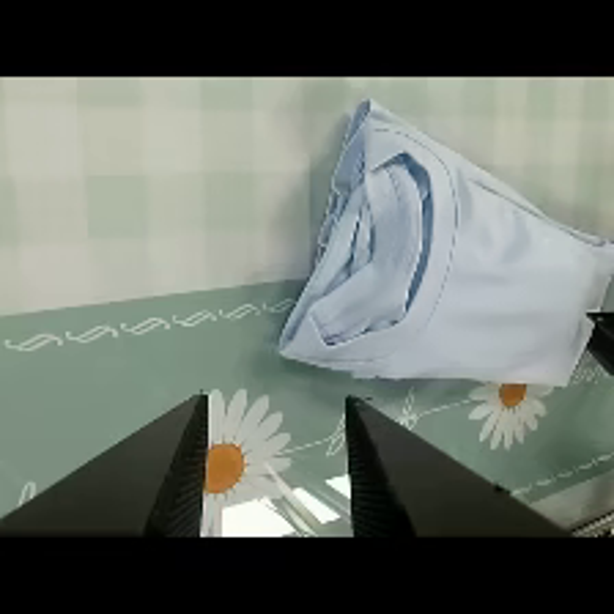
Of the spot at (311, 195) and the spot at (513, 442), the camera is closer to the spot at (311, 195).
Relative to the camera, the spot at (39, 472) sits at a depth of 40 cm.
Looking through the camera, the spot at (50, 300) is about 39 cm away.
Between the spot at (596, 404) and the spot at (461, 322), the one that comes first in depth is the spot at (461, 322).
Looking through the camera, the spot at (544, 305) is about 53 cm away.
